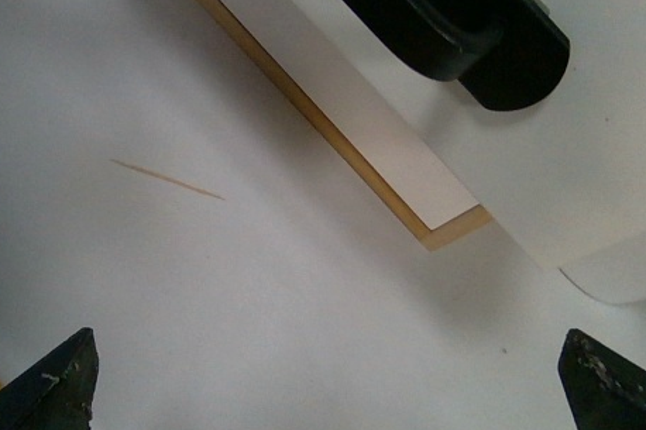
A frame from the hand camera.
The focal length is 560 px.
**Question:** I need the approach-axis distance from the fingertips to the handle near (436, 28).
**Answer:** About 61 millimetres.

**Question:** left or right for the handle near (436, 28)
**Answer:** Right.

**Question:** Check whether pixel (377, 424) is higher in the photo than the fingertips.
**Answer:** No.

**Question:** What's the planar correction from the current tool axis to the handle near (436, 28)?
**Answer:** Right: 30 millimetres and up: 42 millimetres.

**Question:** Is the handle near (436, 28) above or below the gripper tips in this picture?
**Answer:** Above.

